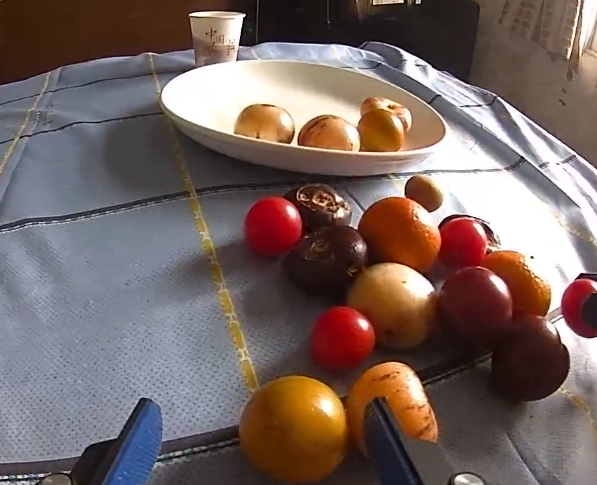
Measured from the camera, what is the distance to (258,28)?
1184 millimetres

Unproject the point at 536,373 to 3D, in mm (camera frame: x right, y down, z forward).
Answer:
(108, 53, 149)

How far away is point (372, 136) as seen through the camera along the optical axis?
309 millimetres

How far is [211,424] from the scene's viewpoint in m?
0.140

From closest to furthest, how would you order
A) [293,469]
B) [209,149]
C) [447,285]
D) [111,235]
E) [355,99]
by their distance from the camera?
[293,469] < [447,285] < [111,235] < [209,149] < [355,99]

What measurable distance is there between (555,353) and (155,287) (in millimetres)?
196

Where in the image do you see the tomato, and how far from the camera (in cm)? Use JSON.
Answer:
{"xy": [577, 300], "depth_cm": 17.1}

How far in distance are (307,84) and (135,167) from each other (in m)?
0.244

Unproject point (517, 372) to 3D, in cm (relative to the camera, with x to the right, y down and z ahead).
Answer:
(9.9, 5.3, 15.3)

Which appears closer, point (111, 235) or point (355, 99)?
point (111, 235)

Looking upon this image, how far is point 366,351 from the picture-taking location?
159 millimetres

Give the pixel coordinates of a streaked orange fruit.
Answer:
(391, 399)

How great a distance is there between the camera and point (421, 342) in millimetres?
175

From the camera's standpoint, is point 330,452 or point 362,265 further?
point 362,265

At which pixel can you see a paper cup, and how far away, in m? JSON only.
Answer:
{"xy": [214, 38], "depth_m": 0.460}

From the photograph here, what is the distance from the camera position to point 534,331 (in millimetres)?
156

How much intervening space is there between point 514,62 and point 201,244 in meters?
1.735

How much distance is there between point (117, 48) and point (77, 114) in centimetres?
93.3

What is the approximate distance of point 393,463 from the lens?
84mm

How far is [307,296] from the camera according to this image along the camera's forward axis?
0.201 meters

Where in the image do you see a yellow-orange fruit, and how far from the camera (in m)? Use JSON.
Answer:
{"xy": [292, 428], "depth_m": 0.113}
